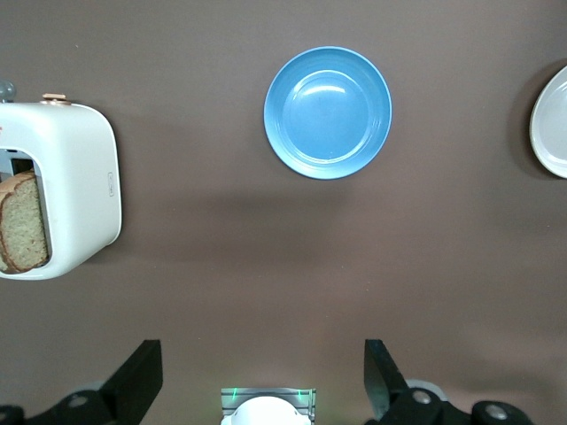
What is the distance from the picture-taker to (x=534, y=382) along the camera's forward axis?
0.718 meters

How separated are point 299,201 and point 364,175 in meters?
0.120

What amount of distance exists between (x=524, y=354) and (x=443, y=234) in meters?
0.334

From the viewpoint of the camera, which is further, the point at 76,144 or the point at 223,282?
the point at 223,282

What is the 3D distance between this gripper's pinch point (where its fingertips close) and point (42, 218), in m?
0.398

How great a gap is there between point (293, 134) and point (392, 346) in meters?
0.460

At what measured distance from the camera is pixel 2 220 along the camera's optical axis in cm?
35.9

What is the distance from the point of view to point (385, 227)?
613 mm

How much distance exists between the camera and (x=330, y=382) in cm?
70.4

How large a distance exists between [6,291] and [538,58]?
997 mm

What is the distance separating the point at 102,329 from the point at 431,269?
2.085ft

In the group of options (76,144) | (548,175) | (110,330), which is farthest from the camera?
(110,330)

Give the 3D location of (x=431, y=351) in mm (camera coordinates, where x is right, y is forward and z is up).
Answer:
(292, 690, -275)

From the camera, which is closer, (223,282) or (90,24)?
(90,24)

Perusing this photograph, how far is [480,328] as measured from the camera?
67.8 cm

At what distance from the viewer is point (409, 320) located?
0.668m

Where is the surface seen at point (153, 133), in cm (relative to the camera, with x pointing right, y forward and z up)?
(-21.6, 55.5, 13.5)

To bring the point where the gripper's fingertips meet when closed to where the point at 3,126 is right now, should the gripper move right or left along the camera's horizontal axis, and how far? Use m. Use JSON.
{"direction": "left", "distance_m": 0.315}

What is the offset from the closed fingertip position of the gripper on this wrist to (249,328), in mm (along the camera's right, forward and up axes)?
(-62, 498, -154)

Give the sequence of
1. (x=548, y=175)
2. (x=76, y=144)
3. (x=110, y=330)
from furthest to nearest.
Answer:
1. (x=110, y=330)
2. (x=548, y=175)
3. (x=76, y=144)

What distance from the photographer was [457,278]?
64.6 centimetres

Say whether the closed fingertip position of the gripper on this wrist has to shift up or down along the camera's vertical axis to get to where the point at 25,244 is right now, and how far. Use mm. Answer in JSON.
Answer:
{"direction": "up", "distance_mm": 29}

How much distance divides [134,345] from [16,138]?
0.438 metres

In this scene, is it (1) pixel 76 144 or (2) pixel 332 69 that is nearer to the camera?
(1) pixel 76 144

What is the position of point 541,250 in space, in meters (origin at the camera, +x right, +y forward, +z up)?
(0.476, 0.635, -0.063)

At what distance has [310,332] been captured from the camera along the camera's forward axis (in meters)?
0.670

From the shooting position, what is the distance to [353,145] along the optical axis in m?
0.563
